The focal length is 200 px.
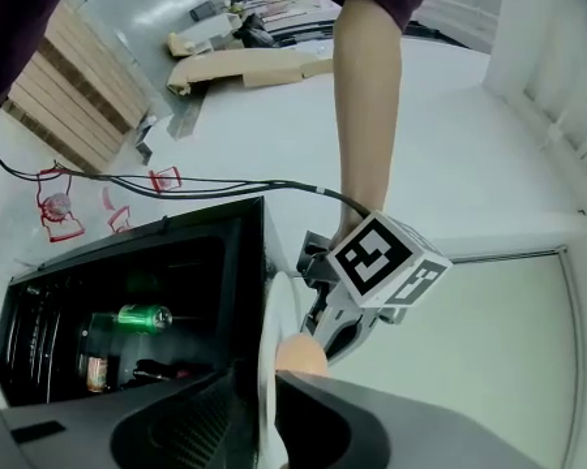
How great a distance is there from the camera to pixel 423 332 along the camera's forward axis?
0.672m

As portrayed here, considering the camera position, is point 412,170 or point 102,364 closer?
point 102,364

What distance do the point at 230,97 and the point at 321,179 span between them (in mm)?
1075

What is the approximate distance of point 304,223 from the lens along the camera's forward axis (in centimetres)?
74.7

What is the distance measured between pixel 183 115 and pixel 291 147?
1.011m

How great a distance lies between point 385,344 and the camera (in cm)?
67.6

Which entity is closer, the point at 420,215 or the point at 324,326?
the point at 324,326

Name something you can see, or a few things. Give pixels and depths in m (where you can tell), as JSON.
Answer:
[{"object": "green can", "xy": [141, 317], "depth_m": 0.305}, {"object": "egg", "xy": [300, 356]}, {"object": "plate", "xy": [266, 325]}]

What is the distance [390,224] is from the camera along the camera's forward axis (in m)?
0.168

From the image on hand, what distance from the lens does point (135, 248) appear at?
0.194m

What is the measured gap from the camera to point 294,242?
71.5 cm

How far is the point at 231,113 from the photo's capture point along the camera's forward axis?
117.1cm

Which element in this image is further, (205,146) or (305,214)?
(205,146)

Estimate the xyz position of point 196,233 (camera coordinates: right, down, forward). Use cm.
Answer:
(-9.9, -0.3, 18.6)

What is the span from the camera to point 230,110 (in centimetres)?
119.9

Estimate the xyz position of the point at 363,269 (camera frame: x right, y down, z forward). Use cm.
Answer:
(6.2, 2.9, 17.0)

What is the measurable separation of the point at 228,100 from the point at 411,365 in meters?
1.828

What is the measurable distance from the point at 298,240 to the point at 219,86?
5.223 feet
